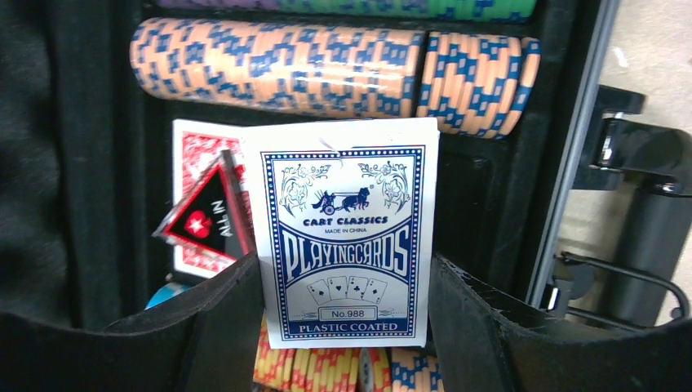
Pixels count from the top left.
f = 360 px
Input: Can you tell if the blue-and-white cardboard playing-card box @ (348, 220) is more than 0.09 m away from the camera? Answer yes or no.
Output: Yes.
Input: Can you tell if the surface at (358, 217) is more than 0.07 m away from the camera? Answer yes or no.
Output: Yes.
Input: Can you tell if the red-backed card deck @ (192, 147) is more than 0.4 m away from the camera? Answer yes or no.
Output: No.
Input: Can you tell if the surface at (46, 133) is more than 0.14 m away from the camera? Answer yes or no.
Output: Yes.
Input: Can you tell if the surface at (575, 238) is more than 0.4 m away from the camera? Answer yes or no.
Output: No.
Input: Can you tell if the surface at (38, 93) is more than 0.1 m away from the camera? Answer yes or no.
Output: Yes.
